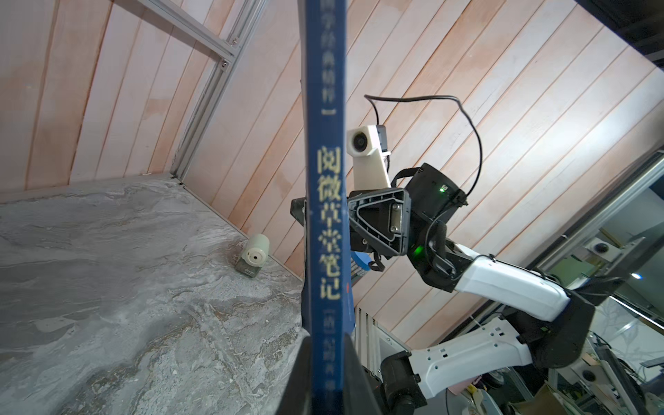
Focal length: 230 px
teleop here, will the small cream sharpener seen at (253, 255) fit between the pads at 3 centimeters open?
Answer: no
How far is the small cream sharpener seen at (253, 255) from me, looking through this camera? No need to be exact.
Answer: Approximately 0.54 meters.
